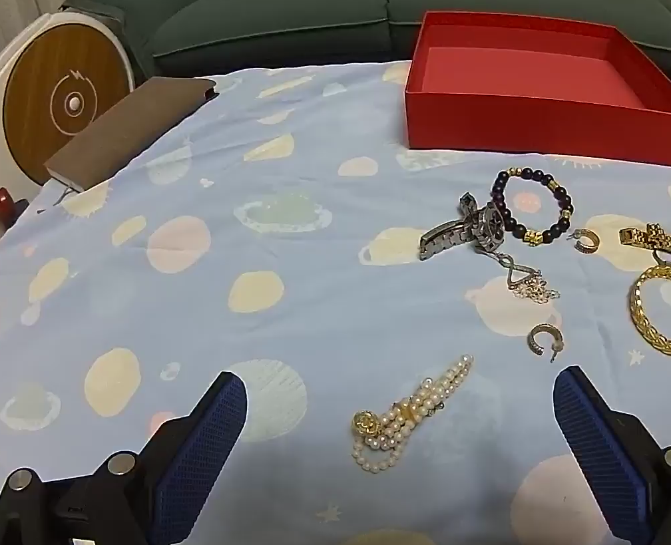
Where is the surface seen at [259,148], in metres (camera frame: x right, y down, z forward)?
(-0.069, -0.107, 0.347)

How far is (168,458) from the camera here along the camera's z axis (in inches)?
3.05

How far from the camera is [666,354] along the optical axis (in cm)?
16.2

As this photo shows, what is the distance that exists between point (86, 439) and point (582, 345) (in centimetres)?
28.1

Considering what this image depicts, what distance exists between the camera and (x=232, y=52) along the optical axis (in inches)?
38.07

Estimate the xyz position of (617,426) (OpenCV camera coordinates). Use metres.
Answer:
(0.061, 0.035, 0.071)

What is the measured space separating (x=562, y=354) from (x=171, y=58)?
1.241 m

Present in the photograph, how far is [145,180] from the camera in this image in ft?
1.159

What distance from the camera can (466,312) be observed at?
0.682 feet

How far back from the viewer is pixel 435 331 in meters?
0.204

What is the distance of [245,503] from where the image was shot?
6.46 inches

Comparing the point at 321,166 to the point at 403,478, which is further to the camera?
the point at 321,166

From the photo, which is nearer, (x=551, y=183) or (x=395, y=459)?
(x=395, y=459)

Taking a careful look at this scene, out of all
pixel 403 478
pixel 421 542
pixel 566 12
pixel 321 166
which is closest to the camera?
pixel 421 542

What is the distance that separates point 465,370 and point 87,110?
1156 mm

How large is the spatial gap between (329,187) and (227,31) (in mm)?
905

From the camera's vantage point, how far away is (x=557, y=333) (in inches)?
7.37

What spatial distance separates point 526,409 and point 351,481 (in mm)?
85

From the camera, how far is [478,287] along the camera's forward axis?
0.216 meters

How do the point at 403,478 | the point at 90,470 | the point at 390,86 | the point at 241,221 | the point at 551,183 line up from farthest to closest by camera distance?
the point at 390,86 → the point at 241,221 → the point at 551,183 → the point at 90,470 → the point at 403,478

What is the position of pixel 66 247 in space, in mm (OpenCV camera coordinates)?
(-253, -21, 325)

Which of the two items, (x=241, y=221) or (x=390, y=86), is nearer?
(x=241, y=221)

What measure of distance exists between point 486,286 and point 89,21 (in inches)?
47.76
